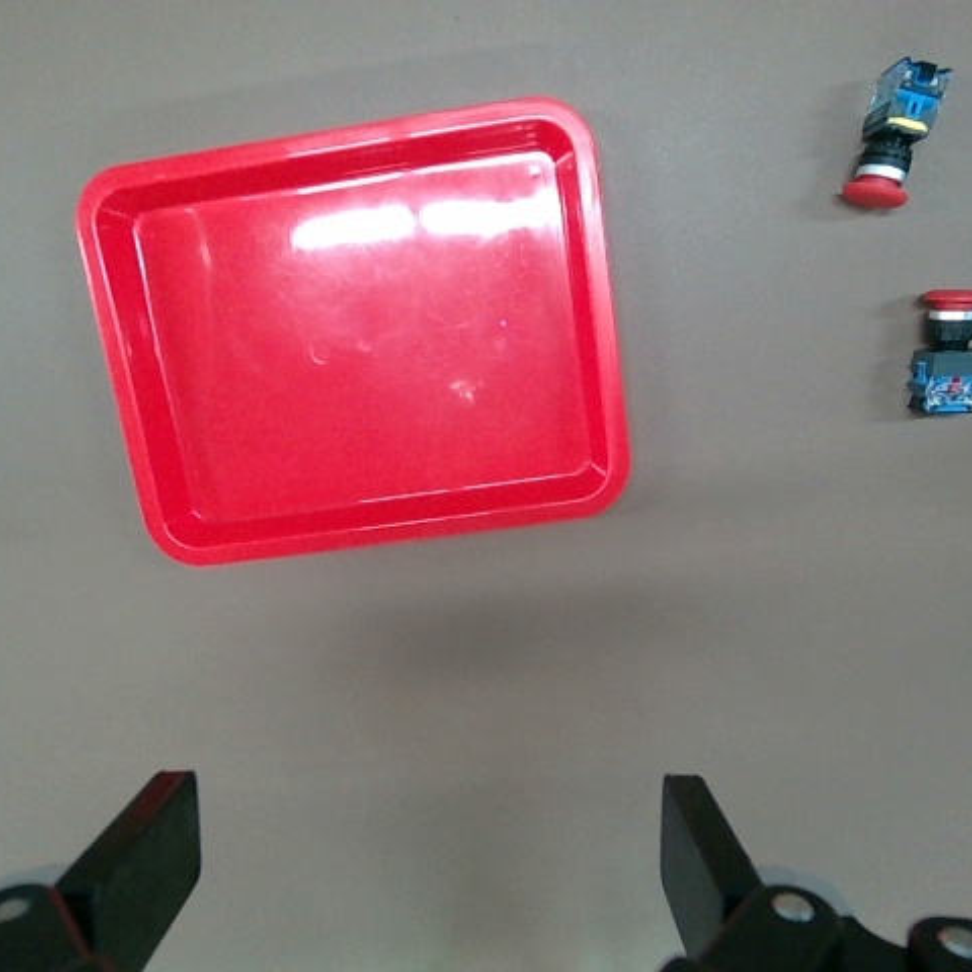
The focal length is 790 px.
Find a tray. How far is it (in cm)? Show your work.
Pixel: (357, 322)
Endpoints: (112, 375), (611, 298)
Size in the image = sqrt((611 - 112)^2 + (375 - 298)^2) = 505 px
Actual size: about 32.8 cm
Depth = focal length * actual size / size in the image = 790 * 32.8 / 505 = 51.3 cm
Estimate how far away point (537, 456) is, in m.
0.540
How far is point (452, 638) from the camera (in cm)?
57.2
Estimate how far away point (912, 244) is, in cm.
50.4
